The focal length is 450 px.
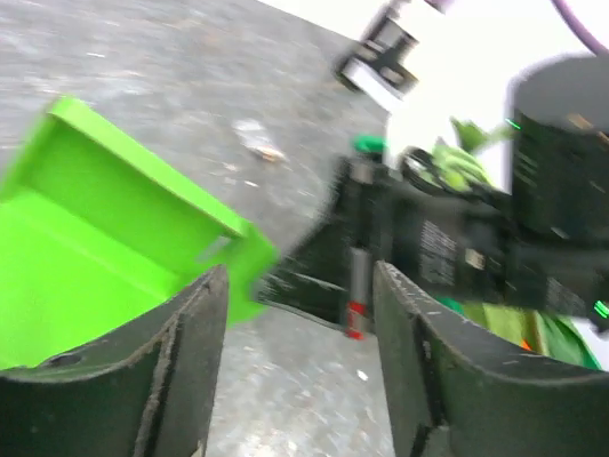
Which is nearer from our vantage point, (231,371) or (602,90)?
(602,90)

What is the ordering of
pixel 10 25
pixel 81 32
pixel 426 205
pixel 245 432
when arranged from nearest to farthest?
pixel 426 205, pixel 245 432, pixel 10 25, pixel 81 32

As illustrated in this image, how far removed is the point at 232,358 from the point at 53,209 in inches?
5.97

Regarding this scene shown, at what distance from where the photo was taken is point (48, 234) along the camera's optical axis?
0.857 ft

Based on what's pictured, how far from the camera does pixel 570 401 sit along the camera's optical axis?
0.046 metres

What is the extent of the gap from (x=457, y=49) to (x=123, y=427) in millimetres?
912

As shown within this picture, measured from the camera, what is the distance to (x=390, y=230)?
0.221 metres

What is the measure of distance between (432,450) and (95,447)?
6.0cm

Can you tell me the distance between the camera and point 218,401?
29.5 cm

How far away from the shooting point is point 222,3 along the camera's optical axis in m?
0.576

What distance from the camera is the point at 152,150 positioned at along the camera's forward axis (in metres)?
0.375

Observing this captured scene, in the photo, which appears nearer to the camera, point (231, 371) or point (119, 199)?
point (119, 199)

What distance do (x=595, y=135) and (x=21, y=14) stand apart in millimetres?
425

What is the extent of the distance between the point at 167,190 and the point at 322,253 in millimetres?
96

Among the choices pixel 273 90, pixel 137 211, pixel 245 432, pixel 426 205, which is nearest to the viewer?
pixel 426 205

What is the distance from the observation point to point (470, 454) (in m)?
0.067

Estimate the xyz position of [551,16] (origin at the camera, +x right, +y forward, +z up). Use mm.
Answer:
(405, 720, 348)

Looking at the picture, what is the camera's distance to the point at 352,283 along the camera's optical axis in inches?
9.31

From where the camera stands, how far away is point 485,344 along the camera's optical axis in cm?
8.4

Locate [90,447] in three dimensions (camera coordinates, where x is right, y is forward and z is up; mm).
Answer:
(-28, 59, -29)

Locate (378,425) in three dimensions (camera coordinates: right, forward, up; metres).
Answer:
(0.060, 0.363, -0.159)

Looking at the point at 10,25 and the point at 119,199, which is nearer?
the point at 119,199
